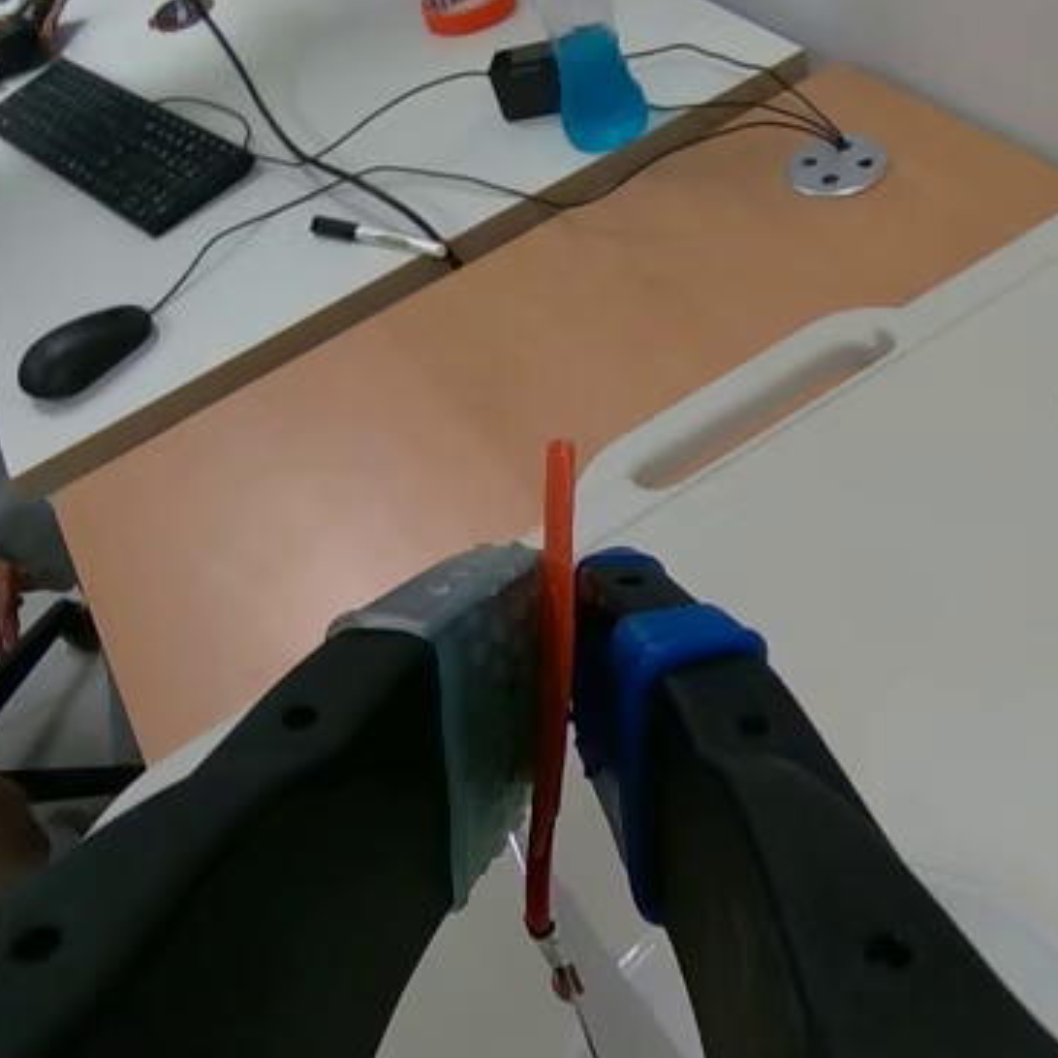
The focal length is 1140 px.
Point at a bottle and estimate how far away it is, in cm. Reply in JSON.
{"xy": [585, 7], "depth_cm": 82.4}
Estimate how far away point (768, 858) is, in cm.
7.3
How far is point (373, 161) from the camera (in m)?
0.946
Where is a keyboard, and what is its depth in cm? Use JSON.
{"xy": [140, 158], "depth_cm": 100.2}
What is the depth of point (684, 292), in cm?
77.5
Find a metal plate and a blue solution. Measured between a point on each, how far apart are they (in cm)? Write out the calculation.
Metal plate: at (824, 172), depth ≈ 82.6 cm
Blue solution: at (606, 106), depth ≈ 87.6 cm
Difference across the image ≈ 17.6 cm
Depth difference = 87.6 − 82.6 = 5.0 cm
Distance = √(difference across the image² + depth difference²) = √(17.6² + 5.0²) = 18.3 cm
